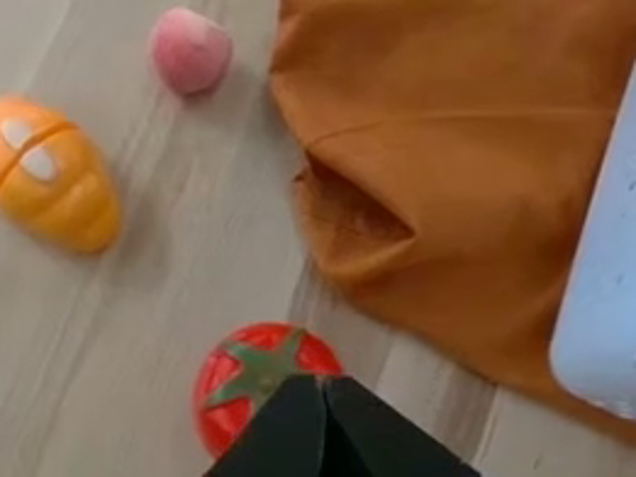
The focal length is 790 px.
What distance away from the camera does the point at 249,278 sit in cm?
31.3

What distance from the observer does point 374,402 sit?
0.10m

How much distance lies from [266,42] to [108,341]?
143mm

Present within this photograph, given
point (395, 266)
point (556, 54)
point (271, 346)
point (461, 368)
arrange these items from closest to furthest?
1. point (271, 346)
2. point (395, 266)
3. point (461, 368)
4. point (556, 54)

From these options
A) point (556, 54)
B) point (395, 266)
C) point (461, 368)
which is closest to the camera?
point (395, 266)

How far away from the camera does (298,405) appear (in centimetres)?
9.4

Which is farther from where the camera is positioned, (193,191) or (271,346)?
(193,191)

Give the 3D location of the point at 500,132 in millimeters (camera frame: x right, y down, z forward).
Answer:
(71, -41, 319)

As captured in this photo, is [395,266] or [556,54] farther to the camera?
[556,54]

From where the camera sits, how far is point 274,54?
12.78 inches

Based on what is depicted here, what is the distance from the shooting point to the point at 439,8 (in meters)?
0.33

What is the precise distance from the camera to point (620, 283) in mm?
248

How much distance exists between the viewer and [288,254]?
0.32m

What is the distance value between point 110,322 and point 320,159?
0.10 metres

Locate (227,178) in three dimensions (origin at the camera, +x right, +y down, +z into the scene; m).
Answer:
(-0.037, -0.024, 0.323)

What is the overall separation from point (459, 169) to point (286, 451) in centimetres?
23.4

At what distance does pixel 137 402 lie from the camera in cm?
29.6

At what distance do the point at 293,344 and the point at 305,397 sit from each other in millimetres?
169

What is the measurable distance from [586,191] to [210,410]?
0.17m

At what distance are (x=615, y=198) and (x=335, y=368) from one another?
4.60 inches

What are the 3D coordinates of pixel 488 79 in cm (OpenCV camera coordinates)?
(6.9, -6.5, 33.3)

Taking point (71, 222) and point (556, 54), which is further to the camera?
point (556, 54)

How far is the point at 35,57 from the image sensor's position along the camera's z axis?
1.077 ft
